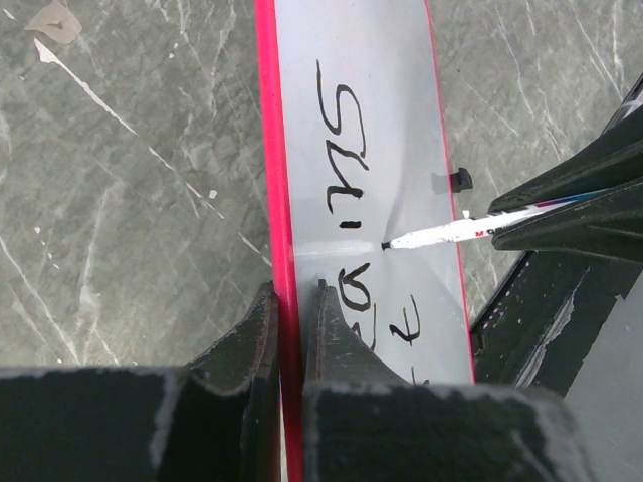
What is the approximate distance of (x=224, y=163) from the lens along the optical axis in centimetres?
36.0

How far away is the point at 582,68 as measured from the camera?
0.513m

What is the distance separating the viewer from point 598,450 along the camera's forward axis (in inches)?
17.20

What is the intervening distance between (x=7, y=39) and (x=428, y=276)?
35.2 centimetres

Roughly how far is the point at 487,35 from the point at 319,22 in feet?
1.222

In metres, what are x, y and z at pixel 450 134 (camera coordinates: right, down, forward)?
(0.131, -0.108, 0.438)

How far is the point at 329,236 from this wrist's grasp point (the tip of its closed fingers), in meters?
0.024

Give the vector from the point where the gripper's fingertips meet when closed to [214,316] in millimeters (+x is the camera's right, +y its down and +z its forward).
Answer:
(-78, 41, 191)

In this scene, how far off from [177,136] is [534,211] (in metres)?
0.275

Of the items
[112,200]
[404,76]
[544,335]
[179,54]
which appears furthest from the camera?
[544,335]

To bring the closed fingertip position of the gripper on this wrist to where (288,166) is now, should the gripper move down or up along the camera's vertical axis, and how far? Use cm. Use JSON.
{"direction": "up", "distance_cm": 4.3}

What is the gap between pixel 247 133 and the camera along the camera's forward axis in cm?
37.0

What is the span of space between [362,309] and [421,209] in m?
0.126

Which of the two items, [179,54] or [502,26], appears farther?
[502,26]

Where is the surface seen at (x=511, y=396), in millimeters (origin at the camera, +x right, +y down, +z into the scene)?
(15, 12, 34)

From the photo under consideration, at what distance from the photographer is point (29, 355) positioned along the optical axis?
0.297 meters

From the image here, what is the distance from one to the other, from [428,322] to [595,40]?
48.2cm

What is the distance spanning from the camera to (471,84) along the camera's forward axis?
1.494 feet

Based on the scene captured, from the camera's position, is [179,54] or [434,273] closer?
[434,273]

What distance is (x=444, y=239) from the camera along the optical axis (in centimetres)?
20.3

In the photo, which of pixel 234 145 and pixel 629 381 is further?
pixel 629 381

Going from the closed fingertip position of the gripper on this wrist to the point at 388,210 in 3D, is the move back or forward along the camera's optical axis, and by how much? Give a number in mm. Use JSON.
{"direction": "forward", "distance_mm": 75}

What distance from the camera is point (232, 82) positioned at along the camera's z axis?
0.372 m

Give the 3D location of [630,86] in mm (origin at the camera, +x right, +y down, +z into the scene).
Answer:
(387, -193, 537)

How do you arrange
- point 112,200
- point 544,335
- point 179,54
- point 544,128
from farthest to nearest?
point 544,128, point 544,335, point 179,54, point 112,200

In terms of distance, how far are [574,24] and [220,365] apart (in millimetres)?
617

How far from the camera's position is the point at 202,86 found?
0.363 m
